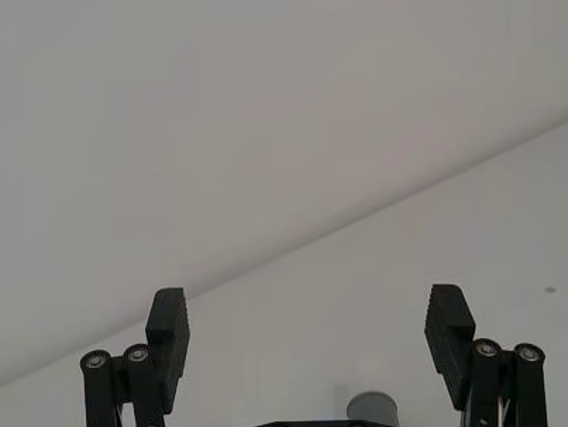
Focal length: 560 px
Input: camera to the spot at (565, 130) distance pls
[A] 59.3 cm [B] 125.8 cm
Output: A
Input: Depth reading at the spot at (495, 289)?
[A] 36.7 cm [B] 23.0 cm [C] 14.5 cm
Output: A
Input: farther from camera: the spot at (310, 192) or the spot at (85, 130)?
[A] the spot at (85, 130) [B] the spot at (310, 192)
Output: B
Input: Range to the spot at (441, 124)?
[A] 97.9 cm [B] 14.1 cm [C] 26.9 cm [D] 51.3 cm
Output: D
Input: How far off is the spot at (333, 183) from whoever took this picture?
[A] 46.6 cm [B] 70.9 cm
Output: A
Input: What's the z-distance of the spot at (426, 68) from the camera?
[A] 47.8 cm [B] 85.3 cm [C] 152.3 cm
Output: A
